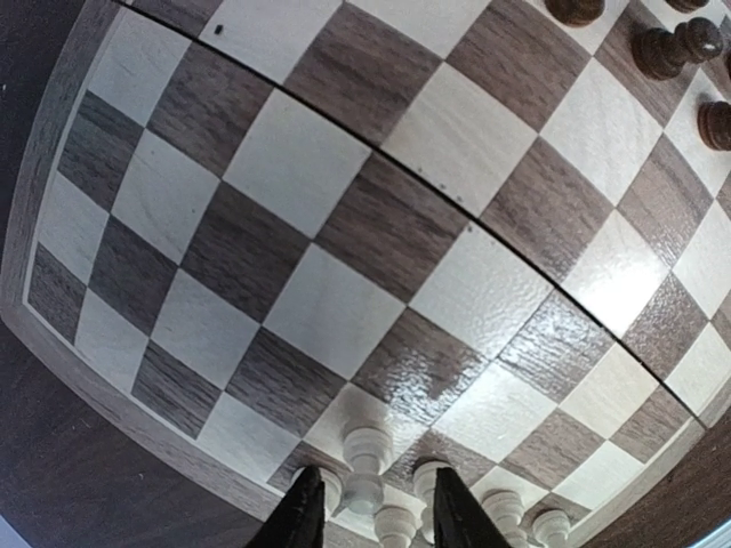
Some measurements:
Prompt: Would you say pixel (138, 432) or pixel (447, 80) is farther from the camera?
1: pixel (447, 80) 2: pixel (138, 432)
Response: 2

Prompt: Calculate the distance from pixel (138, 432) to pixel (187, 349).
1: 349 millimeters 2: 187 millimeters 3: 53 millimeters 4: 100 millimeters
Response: 3

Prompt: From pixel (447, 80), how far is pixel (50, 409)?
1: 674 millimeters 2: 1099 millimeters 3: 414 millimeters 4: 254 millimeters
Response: 4

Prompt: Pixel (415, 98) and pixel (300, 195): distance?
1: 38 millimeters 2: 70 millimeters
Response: 1

